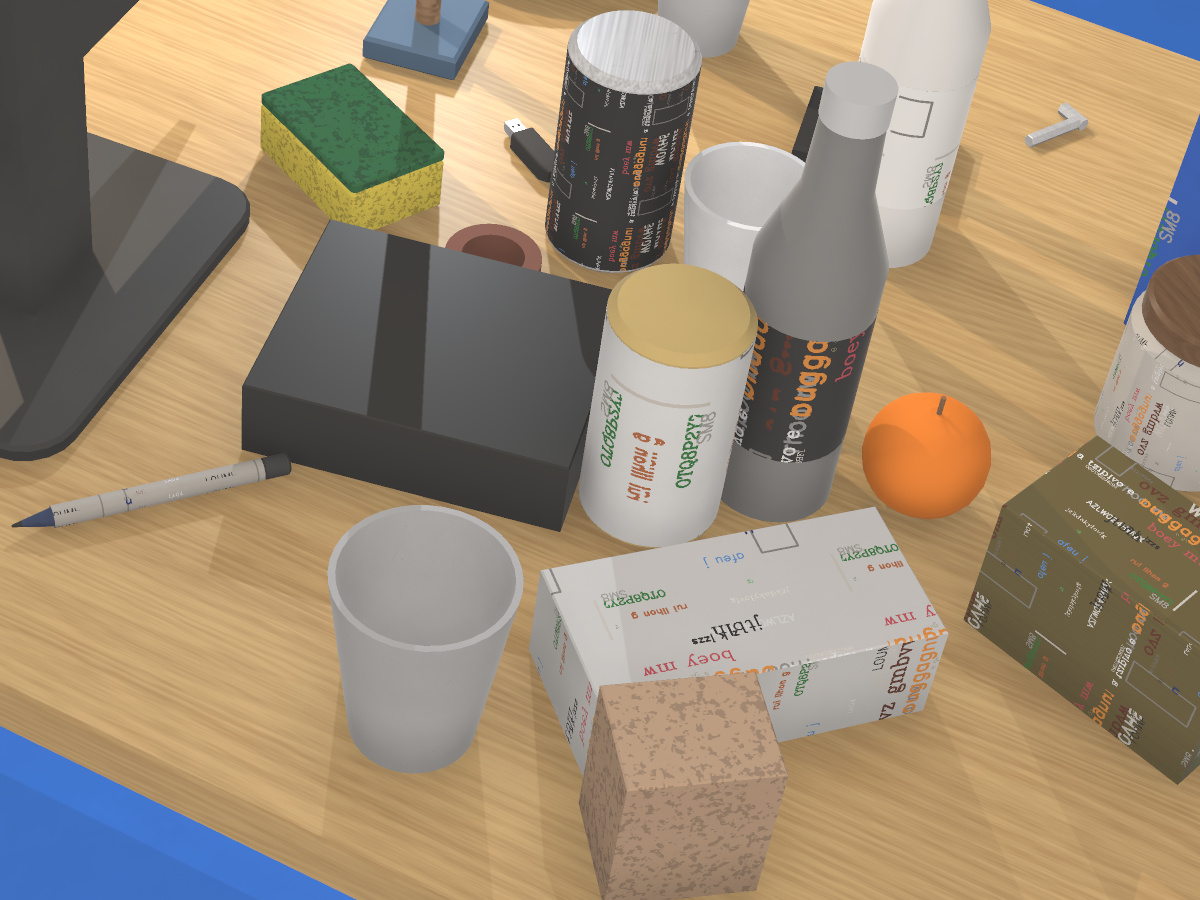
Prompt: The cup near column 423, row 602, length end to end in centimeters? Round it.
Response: 11 centimeters

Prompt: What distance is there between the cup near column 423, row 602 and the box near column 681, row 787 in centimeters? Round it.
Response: 15 centimeters

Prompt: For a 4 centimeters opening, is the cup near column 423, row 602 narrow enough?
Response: No

